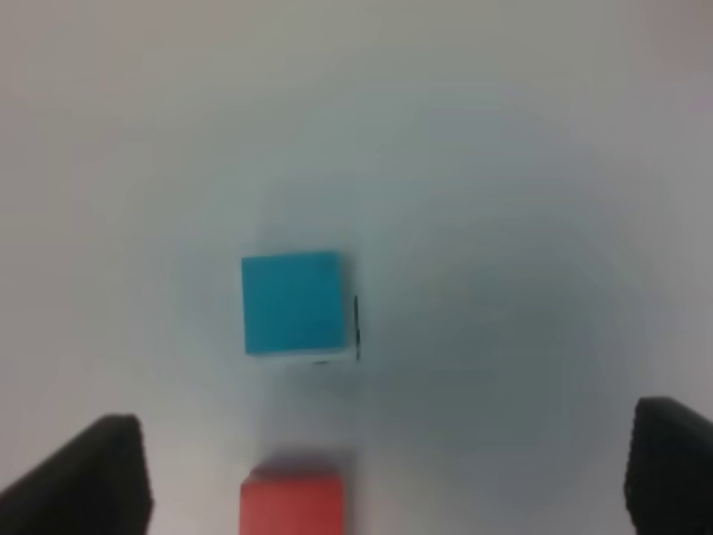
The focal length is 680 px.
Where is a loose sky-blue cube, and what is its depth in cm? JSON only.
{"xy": [292, 302], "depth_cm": 27.1}
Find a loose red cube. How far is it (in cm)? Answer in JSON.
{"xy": [292, 503], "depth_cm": 25.7}
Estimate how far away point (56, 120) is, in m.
0.318
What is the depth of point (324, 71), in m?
0.333
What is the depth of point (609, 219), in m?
0.328
